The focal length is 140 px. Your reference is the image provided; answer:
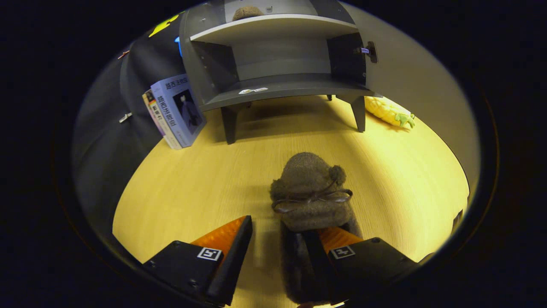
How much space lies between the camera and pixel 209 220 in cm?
19.9

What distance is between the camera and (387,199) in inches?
6.49

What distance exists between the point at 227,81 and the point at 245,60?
174mm

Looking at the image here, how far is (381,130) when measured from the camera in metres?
0.293

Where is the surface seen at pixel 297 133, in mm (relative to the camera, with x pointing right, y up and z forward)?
(50, 72, 332)

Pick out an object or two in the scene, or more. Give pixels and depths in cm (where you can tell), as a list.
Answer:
- yellow desk (192, 188): 26.0 cm
- fuzzy brown slipper (310, 192)
- shoe cabinet (273, 56): 39.4 cm
- yellow toy (391, 111): 26.5 cm

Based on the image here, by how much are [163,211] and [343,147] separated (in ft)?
1.432

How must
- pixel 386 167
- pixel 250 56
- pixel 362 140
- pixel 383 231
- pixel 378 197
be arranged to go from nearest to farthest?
pixel 383 231, pixel 378 197, pixel 386 167, pixel 362 140, pixel 250 56

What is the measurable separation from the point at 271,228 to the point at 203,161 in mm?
253

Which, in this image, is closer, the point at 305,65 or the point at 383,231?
the point at 383,231

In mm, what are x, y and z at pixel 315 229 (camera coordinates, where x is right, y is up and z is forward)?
(34, -70, 105)

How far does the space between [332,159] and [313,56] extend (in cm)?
47.0

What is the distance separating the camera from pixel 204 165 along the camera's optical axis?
31.1 centimetres

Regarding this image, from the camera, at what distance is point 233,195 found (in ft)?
0.765

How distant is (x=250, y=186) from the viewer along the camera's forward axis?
241 mm

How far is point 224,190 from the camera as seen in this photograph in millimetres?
244

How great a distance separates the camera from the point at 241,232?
108 millimetres

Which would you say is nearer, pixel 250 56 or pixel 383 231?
pixel 383 231
